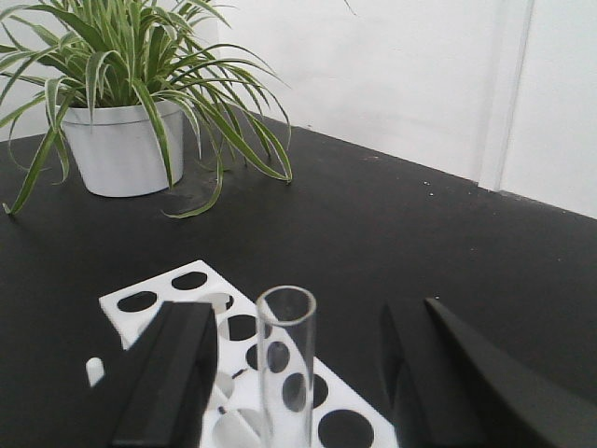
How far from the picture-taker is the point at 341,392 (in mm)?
209

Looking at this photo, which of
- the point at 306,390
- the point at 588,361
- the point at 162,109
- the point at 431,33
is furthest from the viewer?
the point at 431,33

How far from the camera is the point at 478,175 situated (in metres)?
0.66

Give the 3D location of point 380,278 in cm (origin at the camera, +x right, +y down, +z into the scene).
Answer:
(8.1, 6.8, 45.4)

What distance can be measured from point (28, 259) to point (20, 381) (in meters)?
0.19

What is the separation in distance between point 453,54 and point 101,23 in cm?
46.2

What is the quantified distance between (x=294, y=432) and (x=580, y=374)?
0.982 feet

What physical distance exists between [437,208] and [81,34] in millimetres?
464

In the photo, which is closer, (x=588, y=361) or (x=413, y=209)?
(x=588, y=361)

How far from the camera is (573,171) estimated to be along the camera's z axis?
0.56m

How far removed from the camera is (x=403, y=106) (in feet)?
2.40

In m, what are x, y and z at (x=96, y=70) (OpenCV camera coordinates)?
(-0.193, -0.134, 0.444)

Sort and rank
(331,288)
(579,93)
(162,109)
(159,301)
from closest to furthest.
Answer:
(159,301)
(331,288)
(579,93)
(162,109)

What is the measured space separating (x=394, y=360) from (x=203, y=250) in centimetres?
42.5

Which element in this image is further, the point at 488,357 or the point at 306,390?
the point at 306,390

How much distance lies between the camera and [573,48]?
0.52 m

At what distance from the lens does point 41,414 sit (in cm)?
31.2

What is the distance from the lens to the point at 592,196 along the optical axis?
0.55 meters

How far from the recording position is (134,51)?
54.9 cm

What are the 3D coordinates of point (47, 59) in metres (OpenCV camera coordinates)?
(-0.283, -0.171, 0.525)

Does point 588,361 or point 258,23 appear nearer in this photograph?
point 588,361

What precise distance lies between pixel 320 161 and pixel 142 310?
0.52 metres

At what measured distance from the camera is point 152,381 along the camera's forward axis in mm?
83
